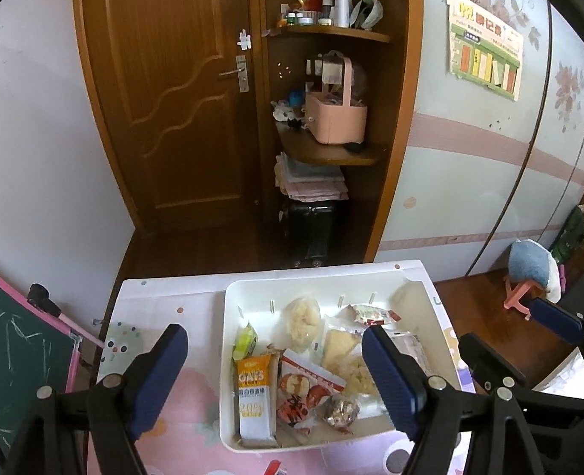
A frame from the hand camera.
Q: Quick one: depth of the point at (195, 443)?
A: 26.7 centimeters
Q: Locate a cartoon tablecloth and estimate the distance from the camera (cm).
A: (188, 464), 24.0 centimeters
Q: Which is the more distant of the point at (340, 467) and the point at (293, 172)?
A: the point at (293, 172)
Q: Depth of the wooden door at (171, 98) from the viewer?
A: 105.8 centimeters
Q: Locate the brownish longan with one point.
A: no brownish longan in view
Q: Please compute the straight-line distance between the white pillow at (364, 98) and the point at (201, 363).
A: not in this picture
